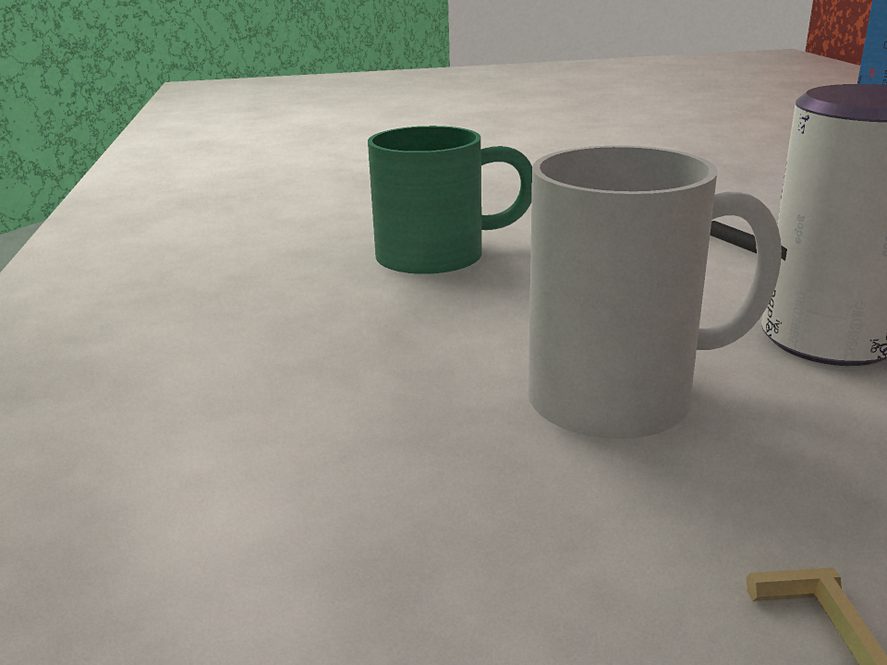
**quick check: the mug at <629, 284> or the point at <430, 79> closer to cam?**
the mug at <629, 284>

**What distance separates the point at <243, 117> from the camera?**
approximately 96.9 centimetres

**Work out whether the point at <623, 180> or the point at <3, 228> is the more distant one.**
the point at <3, 228>

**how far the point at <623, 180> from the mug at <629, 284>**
approximately 7.3 centimetres

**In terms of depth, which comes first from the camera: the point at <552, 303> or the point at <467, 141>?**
the point at <552, 303>

